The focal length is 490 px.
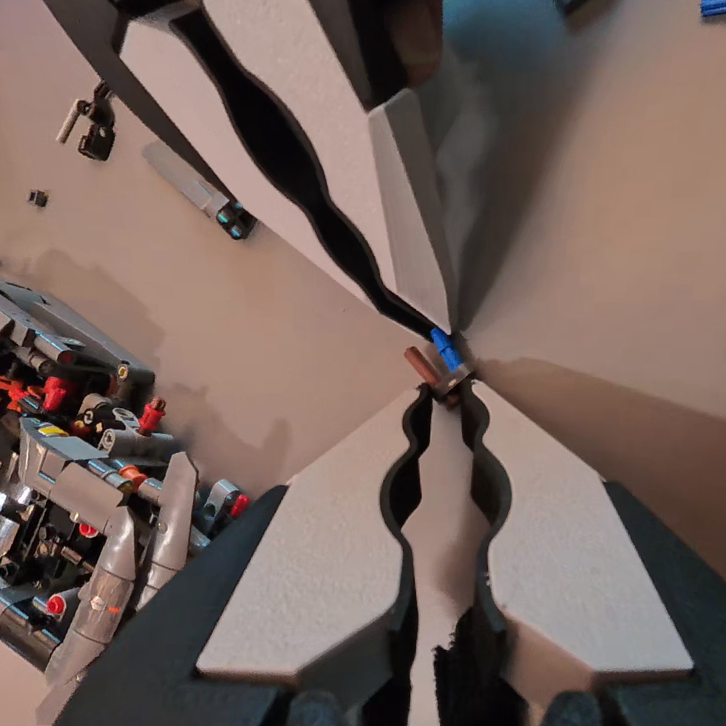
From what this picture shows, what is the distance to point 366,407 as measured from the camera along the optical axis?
6.75 inches

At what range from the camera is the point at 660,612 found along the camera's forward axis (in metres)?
0.059

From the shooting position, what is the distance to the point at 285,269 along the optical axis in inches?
8.11

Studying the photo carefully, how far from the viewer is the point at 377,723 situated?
0.140 metres

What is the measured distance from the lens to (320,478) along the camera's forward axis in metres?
0.097

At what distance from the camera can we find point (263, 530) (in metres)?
0.085

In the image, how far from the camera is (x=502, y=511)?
84mm

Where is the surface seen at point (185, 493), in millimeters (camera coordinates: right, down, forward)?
(-55, 44, 166)

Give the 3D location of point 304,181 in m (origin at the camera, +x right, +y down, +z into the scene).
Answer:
(-0.013, -0.045, 0.144)

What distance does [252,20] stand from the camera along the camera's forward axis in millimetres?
114

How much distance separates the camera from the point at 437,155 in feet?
0.580

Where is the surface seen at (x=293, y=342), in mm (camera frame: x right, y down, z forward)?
(-24, -5, 197)
